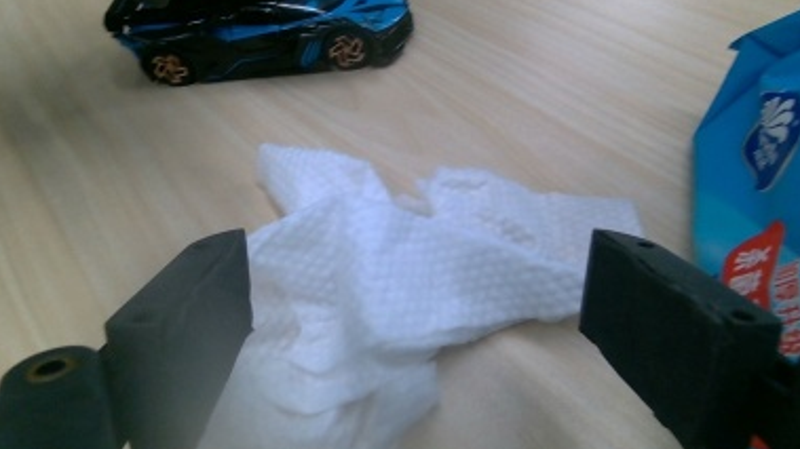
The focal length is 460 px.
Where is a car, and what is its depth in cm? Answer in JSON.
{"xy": [241, 26], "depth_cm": 22.0}
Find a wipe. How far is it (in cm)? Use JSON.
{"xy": [391, 277], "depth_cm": 12.7}
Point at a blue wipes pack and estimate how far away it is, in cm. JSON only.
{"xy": [758, 230], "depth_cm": 12.1}
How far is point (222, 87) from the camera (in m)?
0.234
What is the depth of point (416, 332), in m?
0.122
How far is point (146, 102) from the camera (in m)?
0.234
